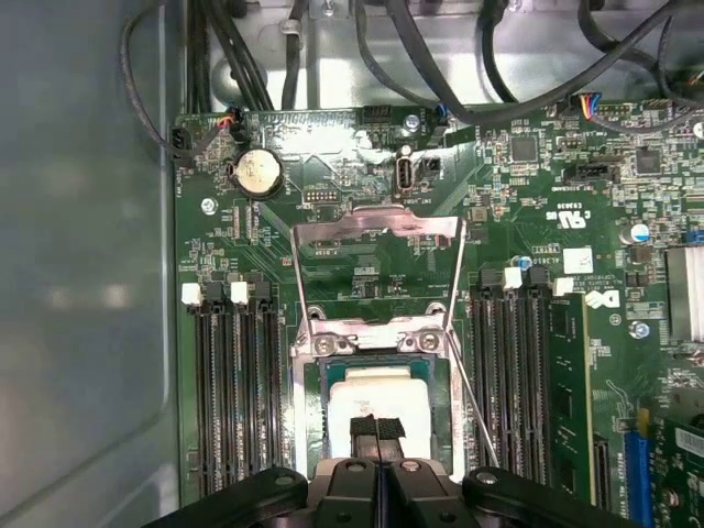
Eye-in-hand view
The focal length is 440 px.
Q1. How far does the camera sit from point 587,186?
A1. Point 587,186 appears at a camera distance of 0.202 metres.

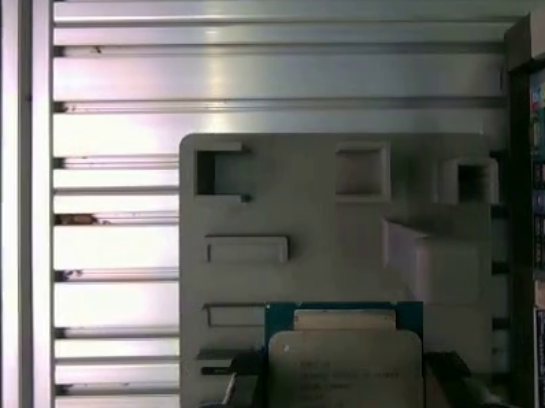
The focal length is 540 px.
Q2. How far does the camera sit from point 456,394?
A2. Point 456,394 appears at a camera distance of 0.124 metres.

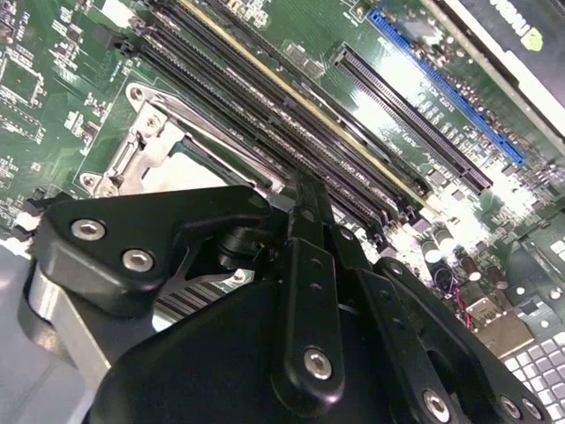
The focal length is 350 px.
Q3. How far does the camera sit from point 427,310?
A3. Point 427,310 appears at a camera distance of 0.101 metres.

